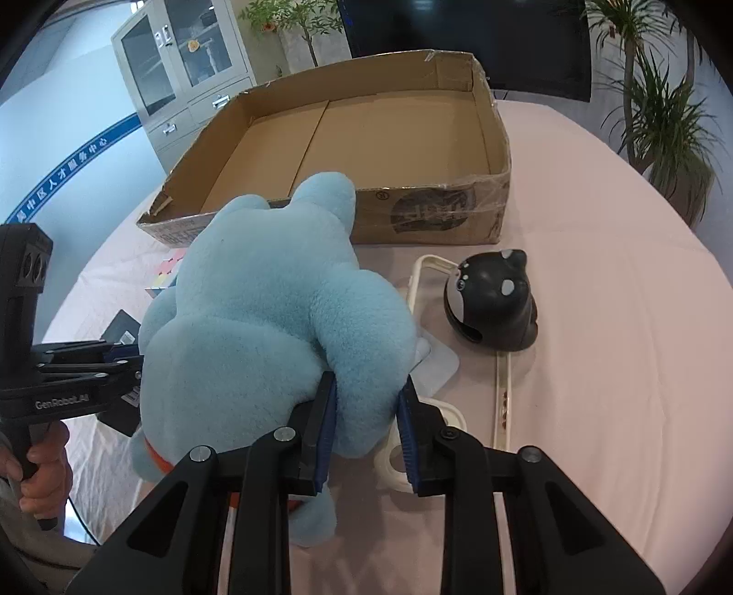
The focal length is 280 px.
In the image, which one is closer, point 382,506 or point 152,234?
point 382,506

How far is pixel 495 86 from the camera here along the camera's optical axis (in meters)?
0.824

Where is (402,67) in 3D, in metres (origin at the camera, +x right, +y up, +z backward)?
(0.062, 0.378, -0.329)

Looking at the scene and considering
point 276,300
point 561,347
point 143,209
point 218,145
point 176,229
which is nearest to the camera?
point 276,300

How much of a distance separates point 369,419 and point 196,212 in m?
0.398

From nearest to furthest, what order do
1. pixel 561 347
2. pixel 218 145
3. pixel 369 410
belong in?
pixel 369 410, pixel 561 347, pixel 218 145

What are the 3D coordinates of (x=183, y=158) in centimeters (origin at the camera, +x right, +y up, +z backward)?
(-26.3, 21.4, -31.1)

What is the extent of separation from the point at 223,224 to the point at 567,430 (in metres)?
0.232

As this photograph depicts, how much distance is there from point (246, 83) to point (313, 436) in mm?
1348

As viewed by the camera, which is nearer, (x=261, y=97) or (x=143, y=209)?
(x=261, y=97)

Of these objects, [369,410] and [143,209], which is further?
[143,209]

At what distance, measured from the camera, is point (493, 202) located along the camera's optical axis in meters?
0.181

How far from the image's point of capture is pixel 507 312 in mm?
129

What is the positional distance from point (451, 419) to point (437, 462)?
0.289 ft

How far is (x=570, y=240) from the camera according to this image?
0.218m

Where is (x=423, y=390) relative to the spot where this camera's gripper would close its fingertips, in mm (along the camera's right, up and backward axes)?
(36, -16, -35)

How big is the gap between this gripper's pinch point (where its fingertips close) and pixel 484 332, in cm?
6.9

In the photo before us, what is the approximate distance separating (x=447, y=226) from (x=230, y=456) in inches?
8.15

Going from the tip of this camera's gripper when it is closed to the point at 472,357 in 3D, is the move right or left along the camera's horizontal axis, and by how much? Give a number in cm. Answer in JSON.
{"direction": "right", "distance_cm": 6.9}

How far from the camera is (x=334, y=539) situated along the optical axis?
0.114m

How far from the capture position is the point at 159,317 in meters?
0.113

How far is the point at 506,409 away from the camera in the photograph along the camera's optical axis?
14.3 cm

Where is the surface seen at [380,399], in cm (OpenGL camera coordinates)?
(0.6, -3.5, -10.1)

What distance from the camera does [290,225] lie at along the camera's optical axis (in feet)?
0.454

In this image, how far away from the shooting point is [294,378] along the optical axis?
101 mm

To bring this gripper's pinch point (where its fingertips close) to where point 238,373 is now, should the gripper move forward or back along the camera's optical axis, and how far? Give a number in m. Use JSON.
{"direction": "back", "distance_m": 0.029}

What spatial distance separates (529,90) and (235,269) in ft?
4.430
